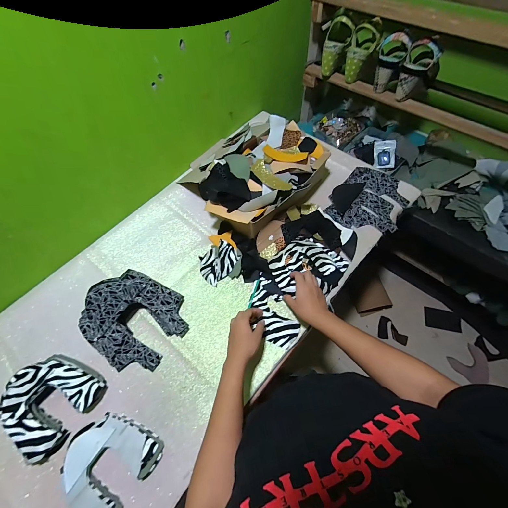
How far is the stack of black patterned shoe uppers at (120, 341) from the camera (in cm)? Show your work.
Opposite edges: (86, 295), (161, 360)
Physical size ~ 22.5 cm
Size in the image = sqrt((161 - 86)**2 + (360 - 295)**2) = 99 px
Focal length ~ 240 px
Depth = focal length * physical size / size in the image = 240 * 22.5 / 99 = 54.5 cm
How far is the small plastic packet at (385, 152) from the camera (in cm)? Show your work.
Opposite edges: (384, 140), (384, 169)
Physical size ~ 10.4 cm
Size in the image = 169 - 140 = 29 px
Depth = focal length * physical size / size in the image = 240 * 10.4 / 29 = 86.1 cm
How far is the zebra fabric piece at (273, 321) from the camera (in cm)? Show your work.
Opposite edges: (254, 282), (296, 338)
Physical size ~ 16.8 cm
Size in the image = sqrt((296 - 254)**2 + (338 - 282)**2) = 70 px
Depth = focal length * physical size / size in the image = 240 * 16.8 / 70 = 57.6 cm
